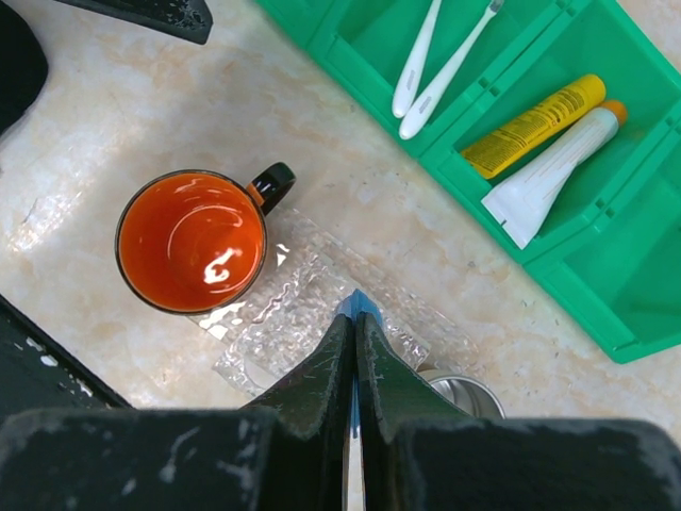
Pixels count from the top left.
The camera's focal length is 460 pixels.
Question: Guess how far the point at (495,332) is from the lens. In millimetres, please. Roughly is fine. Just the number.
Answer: 389

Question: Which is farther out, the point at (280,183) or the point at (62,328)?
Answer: point at (62,328)

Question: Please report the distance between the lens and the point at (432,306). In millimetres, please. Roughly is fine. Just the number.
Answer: 385

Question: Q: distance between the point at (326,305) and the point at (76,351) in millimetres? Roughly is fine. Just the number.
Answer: 203

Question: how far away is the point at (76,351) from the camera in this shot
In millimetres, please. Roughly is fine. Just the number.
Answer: 357

